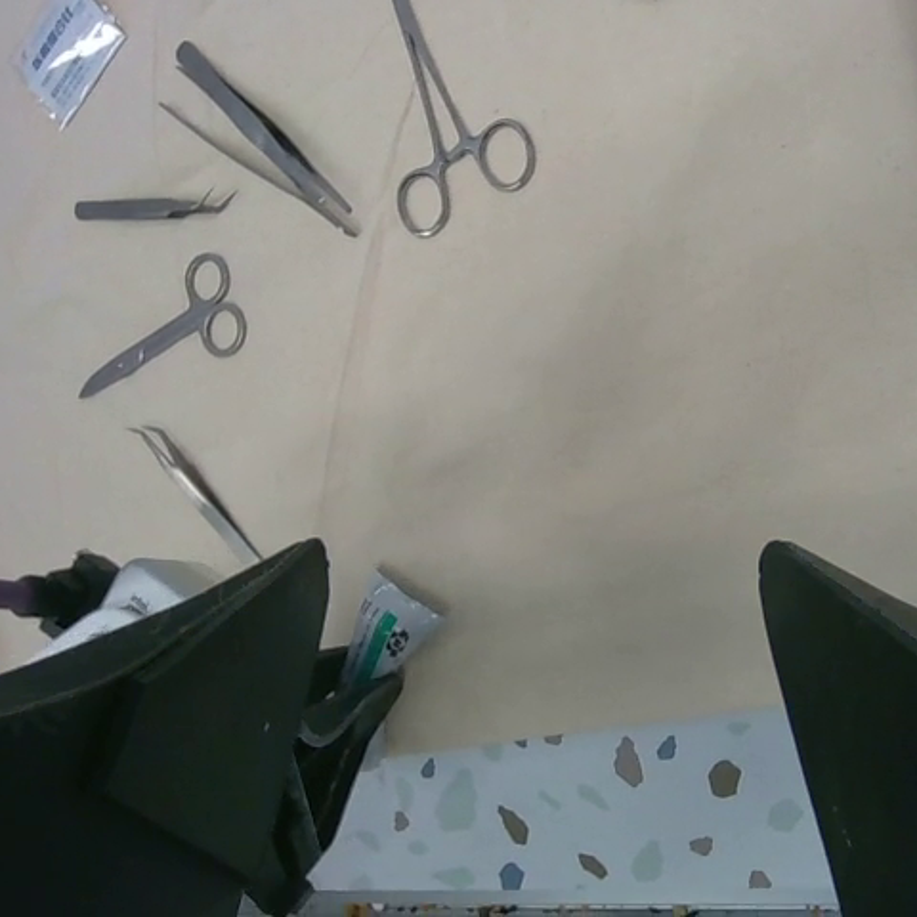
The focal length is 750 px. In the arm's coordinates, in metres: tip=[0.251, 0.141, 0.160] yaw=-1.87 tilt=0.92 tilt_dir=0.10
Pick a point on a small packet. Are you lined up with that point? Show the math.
Small packet: at (79, 37)
Where the gripper would land if lowered vertically: (723, 501)
Gap right in the image ≈ -0.338 m
Gap up in the image ≈ 0.235 m
Image right, in the arm's axes = (cos(yaw), sin(yaw)) = (cos(-1.87), sin(-1.87)) = (-0.295, -0.956)
Image up, in the arm's axes = (-sin(yaw), cos(yaw)) = (0.956, -0.295)
Move = gap right · image right + gap up · image up = -0.338 · (-0.295, -0.956) + 0.235 · (0.956, -0.295) = (0.324, 0.254) m
New position = tip + move = (0.251, 0.141) + (0.324, 0.254) = (0.575, 0.395) m
Length of the move = √(0.324² + 0.254²) = 0.412 m
Lined up (within 0.02 m)? 0.412 ≥ 0.02, so no
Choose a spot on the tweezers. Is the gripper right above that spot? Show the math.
Tweezers: at (163, 447)
Where the gripper would land if lowered vertically: (723, 501)
Gap right in the image ≈ -0.298 m
Gap up in the image ≈ 0.017 m
Image right, in the arm's axes = (cos(yaw), sin(yaw)) = (cos(-1.87), sin(-1.87)) = (-0.295, -0.956)
Image up, in the arm's axes = (-sin(yaw), cos(yaw)) = (0.956, -0.295)
Move = gap right · image right + gap up · image up = -0.298 · (-0.295, -0.956) + 0.017 · (0.956, -0.295) = (0.104, 0.280) m
New position = tip + move = (0.251, 0.141) + (0.104, 0.280) = (0.355, 0.421) m
Length of the move = √(0.104² + 0.280²) = 0.299 m
Lined up (within 0.02 m)? 0.299 ≥ 0.02, so no
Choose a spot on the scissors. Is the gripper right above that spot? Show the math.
Scissors: at (472, 144)
Where the gripper would land if lowered vertically: (723, 501)
Gap right in the image ≈ -0.102 m
Gap up in the image ≈ 0.143 m
Image right, in the arm's axes = (cos(yaw), sin(yaw)) = (cos(-1.87), sin(-1.87)) = (-0.295, -0.956)
Image up, in the arm's axes = (-sin(yaw), cos(yaw)) = (0.956, -0.295)
Move = gap right · image right + gap up · image up = -0.102 · (-0.295, -0.956) + 0.143 · (0.956, -0.295) = (0.167, 0.055) m
New position = tip + move = (0.251, 0.141) + (0.167, 0.055) = (0.418, 0.196) m
Length of the move = √(0.167² + 0.055²) = 0.176 m
Lined up (within 0.02 m)? 0.176 ≥ 0.02, so no
